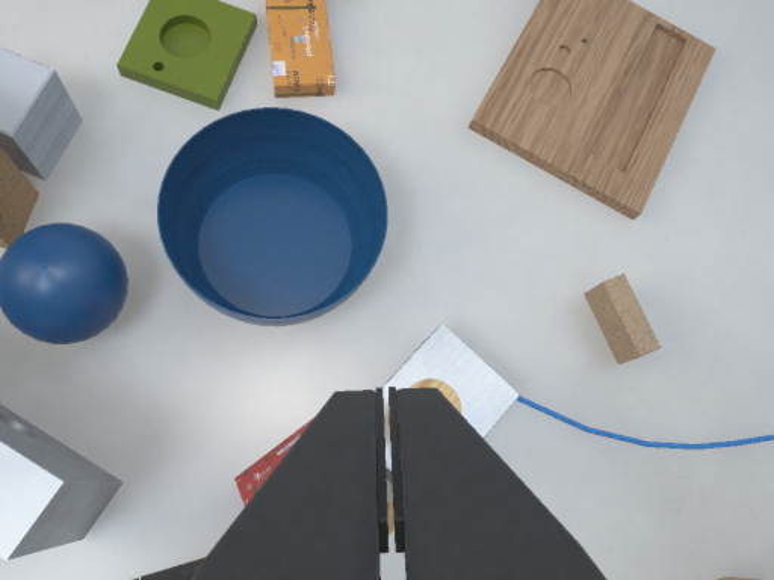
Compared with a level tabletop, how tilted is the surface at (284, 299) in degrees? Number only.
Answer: 0
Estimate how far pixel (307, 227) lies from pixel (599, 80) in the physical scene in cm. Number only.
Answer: 23
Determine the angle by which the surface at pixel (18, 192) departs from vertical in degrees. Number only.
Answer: 0
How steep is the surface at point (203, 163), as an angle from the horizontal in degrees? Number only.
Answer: 76
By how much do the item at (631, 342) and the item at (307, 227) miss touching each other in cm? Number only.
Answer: 14
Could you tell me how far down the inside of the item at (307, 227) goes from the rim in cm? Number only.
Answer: 6
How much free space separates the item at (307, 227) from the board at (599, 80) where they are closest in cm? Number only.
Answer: 10
